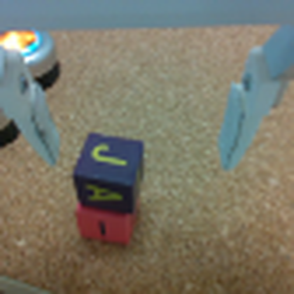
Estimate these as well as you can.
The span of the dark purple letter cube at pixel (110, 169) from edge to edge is 1.5 inches.
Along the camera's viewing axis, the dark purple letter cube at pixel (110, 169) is 8.3 inches out.
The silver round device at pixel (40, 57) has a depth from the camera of 13.3 inches.
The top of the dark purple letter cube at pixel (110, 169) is 2.7 inches above the tabletop.
